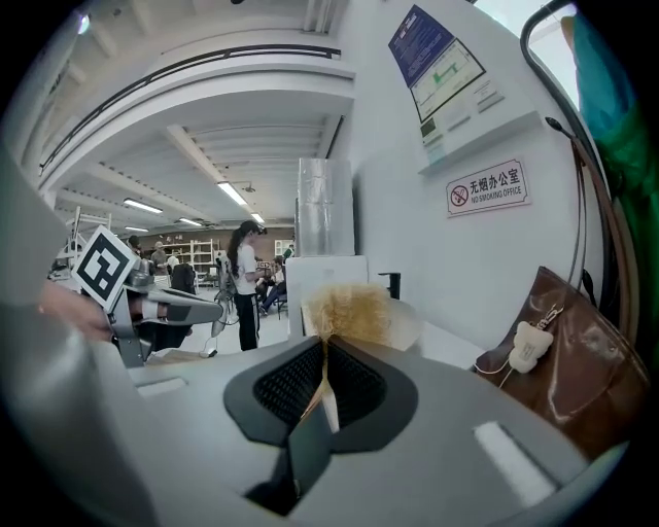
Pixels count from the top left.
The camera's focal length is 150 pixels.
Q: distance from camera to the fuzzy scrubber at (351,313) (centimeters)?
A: Somewhere near 11.5 centimeters.
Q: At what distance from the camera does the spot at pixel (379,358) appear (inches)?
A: The camera is 2.9 inches from the spot at pixel (379,358).
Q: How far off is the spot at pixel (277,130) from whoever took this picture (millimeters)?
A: It's about 1619 millimeters away.
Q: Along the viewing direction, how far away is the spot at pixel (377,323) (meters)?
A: Looks like 0.116 meters.
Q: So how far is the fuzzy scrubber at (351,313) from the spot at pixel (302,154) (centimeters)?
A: Best guess: 277.3 centimeters.
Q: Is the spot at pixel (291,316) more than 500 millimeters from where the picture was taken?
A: Yep.
